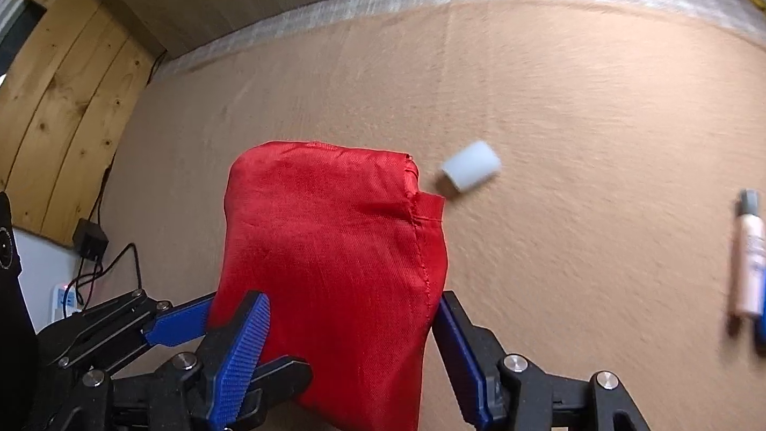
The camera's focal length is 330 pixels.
Width of the small white cylinder at pixel column 470, row 166 please. I need it in centimeters. No need to be exact. Answer in a sentence. I'd say 2cm.
Say how far the small white cylinder at pixel column 470, row 166 is from the red pouch at pixel column 336, row 232. I need it in centimeters. No need to be exact. Tell me briefly. Just about 10cm.
camera to the small white cylinder at pixel column 470, row 166 distance pls
I need it in centimeters. No need to be exact. Tell me briefly. Approximately 18cm.
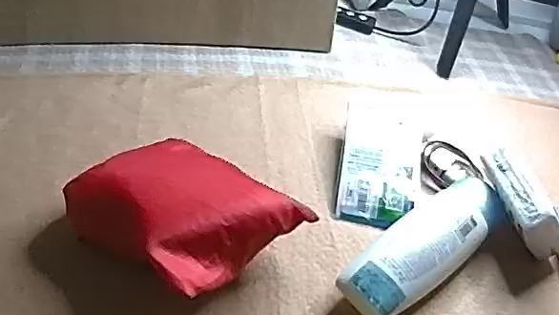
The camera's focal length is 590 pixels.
Width of the white cylindrical bottle at pixel column 449, row 225 please. I need it in centimeters. No need to be exact. Answer in a sentence. I'd say 5cm.
Say how far the red pouch at pixel column 168, row 204 is from the white cylindrical bottle at pixel column 449, row 225. I need it in centimeters. No need to be exact. Tell me briefly. Just about 18cm.
camera to the red pouch distance pls
I need it in centimeters. No need to be exact. Tell me briefly. Approximately 32cm.
